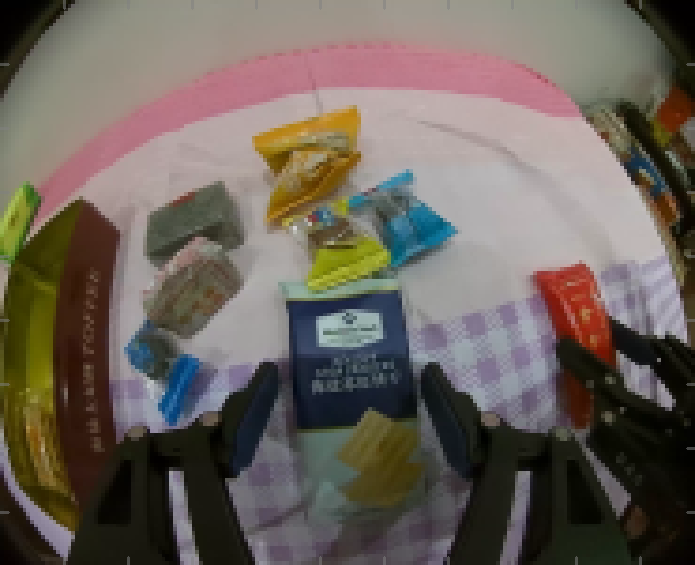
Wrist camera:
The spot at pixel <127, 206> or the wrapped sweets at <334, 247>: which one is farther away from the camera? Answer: the spot at pixel <127, 206>
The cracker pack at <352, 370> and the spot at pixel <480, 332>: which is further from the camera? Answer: the spot at pixel <480, 332>
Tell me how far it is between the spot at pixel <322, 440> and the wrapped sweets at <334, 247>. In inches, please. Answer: 3.5 in
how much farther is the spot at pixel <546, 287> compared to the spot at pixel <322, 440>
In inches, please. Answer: 1.5 in
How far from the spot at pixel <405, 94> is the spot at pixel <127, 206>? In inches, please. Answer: 11.2 in
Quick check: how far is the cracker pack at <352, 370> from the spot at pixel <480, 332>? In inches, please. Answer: 3.0 in
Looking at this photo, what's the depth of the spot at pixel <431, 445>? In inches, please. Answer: 4.4 in
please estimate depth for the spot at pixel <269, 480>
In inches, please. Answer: 4.2 in
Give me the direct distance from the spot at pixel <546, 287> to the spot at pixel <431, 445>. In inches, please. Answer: 4.8 in
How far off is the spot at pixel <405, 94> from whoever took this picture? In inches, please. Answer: 8.3 in
